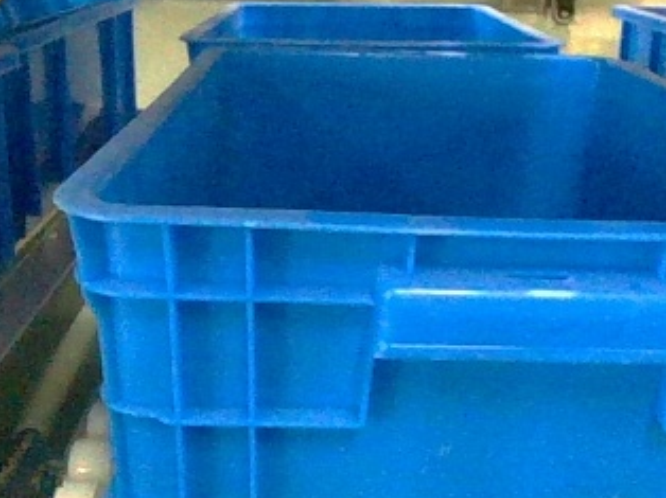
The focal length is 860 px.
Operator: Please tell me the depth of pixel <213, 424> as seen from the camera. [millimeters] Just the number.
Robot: 296
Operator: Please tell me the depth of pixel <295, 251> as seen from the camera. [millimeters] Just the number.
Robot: 275
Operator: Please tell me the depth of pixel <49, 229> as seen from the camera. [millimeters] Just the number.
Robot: 660
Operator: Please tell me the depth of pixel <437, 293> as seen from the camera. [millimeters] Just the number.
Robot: 267
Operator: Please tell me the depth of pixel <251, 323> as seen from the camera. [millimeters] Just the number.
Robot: 282
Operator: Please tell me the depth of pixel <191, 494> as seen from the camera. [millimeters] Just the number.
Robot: 313
